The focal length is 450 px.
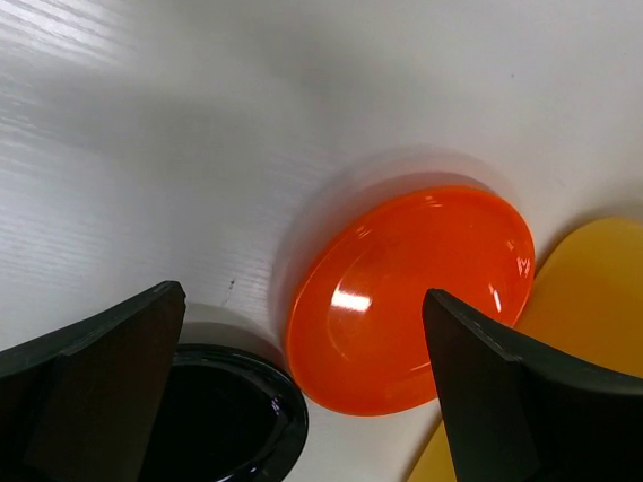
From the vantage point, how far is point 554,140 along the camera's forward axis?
241mm

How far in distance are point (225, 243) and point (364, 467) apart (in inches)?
8.73

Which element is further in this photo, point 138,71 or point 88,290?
point 88,290

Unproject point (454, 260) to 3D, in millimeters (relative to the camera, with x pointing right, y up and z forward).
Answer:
(75, -11, 250)

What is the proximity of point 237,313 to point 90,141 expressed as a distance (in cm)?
10.4

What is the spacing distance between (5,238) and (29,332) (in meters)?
0.047

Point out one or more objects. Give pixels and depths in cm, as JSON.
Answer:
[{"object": "orange plate", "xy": [409, 297], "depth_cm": 25.4}]

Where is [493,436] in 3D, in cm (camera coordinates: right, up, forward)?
(3.5, -4.0, 8.9)

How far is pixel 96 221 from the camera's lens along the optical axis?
0.591 feet

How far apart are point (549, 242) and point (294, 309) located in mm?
171

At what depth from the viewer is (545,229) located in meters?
0.271

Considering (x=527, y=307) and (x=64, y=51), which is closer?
(x=64, y=51)

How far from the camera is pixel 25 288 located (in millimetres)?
183

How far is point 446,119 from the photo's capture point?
0.698 ft

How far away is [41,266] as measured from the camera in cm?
18.1

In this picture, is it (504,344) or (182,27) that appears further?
(182,27)

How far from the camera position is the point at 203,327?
0.221 metres

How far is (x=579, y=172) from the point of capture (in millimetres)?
258
